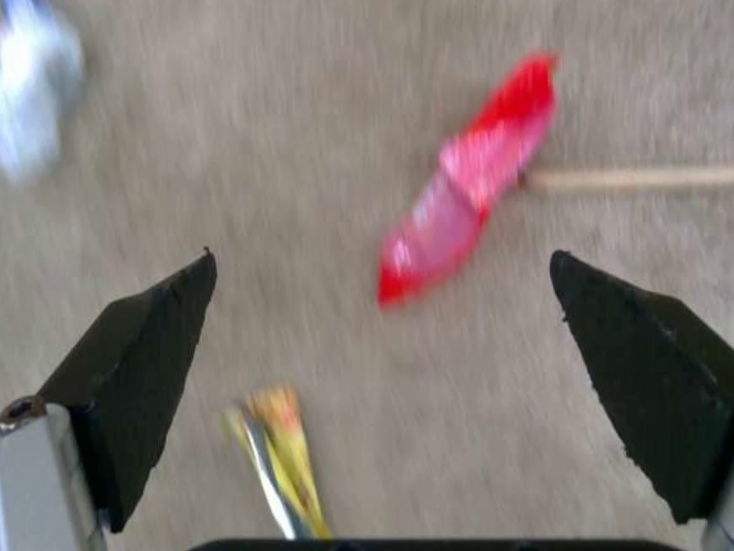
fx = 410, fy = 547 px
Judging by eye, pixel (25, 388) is 30cm from the camera.
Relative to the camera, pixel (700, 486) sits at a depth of 8cm.
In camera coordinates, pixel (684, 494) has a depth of 8cm.
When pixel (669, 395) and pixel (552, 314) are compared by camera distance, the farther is pixel (552, 314).
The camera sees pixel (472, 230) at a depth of 33cm.
